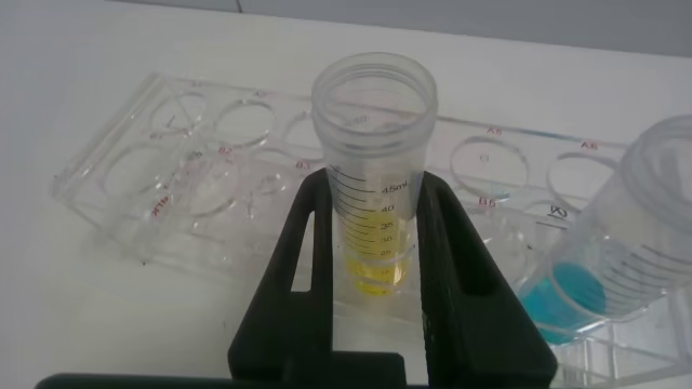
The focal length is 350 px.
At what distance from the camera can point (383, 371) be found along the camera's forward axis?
0.206ft

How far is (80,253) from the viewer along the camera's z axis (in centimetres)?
21.4

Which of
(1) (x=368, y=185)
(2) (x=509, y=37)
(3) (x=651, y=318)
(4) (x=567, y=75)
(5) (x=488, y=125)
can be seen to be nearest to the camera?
(1) (x=368, y=185)

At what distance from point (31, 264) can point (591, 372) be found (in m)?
0.312

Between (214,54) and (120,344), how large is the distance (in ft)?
0.801

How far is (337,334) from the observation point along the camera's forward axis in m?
0.176

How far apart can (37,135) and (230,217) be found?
0.639 ft

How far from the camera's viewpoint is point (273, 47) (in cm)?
31.3

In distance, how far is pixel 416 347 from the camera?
0.558 ft

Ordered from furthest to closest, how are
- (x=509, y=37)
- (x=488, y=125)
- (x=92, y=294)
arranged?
1. (x=509, y=37)
2. (x=488, y=125)
3. (x=92, y=294)

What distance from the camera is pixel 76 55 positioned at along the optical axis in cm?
33.2

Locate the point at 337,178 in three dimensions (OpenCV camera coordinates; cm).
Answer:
(-0.2, -0.6, 11.5)

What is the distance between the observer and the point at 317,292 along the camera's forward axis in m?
0.083

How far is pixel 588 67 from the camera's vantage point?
26.6cm

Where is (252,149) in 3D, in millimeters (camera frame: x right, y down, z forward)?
(-64, -34, 248)

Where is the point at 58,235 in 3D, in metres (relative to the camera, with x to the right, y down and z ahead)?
(-0.183, 0.024, 0.223)

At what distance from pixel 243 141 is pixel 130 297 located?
12.3 centimetres

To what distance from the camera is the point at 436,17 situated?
295 millimetres

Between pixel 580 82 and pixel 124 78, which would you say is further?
pixel 124 78

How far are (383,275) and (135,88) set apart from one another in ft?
0.903

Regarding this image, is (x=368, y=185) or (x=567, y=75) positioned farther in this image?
(x=567, y=75)

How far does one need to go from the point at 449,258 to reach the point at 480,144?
6.54 inches
